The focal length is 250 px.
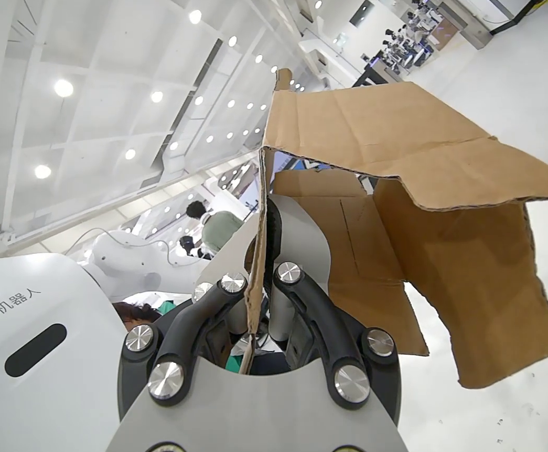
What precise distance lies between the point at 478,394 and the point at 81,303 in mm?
532

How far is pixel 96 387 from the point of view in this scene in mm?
289

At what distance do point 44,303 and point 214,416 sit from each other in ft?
1.16

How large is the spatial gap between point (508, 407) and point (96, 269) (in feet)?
2.04

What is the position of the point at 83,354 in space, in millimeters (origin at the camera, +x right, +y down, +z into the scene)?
(-233, 156, 296)

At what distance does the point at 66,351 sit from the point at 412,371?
50.2 cm

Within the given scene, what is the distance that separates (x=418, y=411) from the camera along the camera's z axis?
37.4 cm

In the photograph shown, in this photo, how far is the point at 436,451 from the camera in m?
0.32

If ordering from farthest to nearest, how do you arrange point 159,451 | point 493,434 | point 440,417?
point 440,417
point 493,434
point 159,451

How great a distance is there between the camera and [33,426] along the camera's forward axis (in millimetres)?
234

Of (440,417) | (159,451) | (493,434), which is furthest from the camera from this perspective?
(440,417)

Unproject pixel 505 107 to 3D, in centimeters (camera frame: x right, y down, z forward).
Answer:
(178.6, -90.6, 185.0)

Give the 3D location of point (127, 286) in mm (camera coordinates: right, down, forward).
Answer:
(-286, 116, 472)

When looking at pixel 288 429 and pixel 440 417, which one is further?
pixel 440 417

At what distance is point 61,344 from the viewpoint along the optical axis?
28.4 centimetres

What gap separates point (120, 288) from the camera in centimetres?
46.4

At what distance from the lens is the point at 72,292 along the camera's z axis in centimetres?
32.4

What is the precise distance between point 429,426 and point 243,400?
1.405 feet

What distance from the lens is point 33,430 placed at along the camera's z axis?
23.3 centimetres

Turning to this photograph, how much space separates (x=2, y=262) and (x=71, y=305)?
11.6 centimetres

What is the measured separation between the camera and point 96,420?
273mm

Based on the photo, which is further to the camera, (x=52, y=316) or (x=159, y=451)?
(x=52, y=316)
